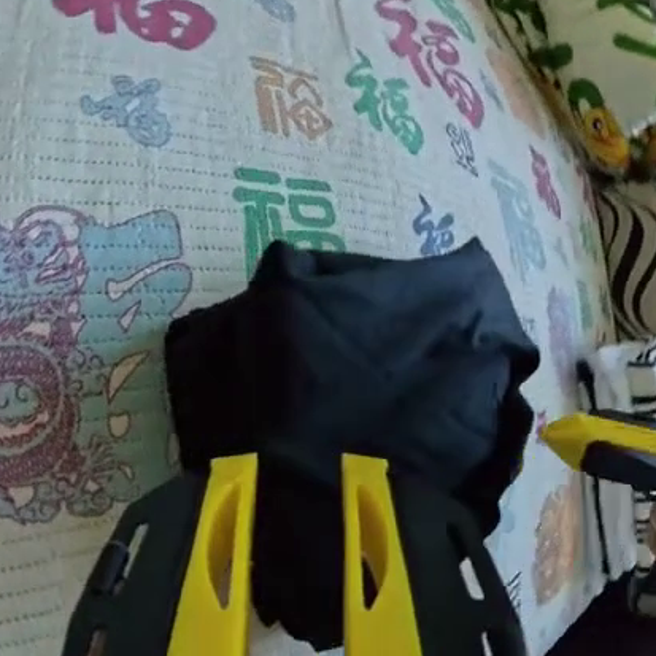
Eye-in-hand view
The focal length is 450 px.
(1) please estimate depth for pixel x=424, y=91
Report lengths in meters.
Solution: 0.538 m
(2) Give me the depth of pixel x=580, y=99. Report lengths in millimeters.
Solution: 907 mm
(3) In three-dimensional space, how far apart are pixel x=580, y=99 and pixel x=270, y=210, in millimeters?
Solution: 965 mm
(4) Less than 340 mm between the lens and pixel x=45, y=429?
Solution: Yes
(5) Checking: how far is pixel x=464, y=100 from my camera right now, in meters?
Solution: 0.615 m
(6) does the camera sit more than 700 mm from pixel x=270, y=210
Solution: No
